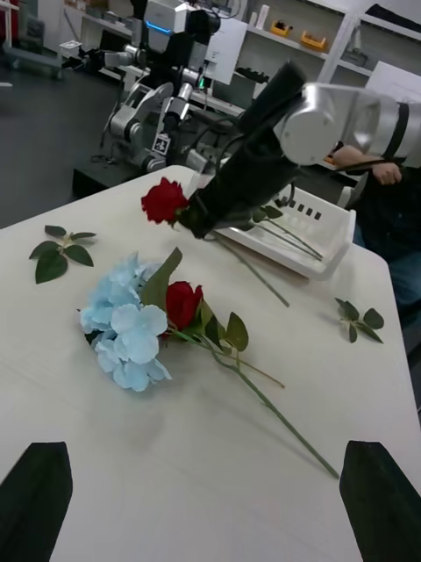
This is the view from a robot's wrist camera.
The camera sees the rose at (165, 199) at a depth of 537 mm.
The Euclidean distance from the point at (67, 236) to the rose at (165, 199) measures 201 mm.
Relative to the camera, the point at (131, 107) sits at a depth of 2010 mm.
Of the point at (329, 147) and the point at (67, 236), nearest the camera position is the point at (329, 147).
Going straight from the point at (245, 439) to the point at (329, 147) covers 353 mm.
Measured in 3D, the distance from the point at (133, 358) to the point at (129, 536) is 155 mm.
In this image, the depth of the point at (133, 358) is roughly 366 mm.
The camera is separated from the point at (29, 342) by 411 mm.
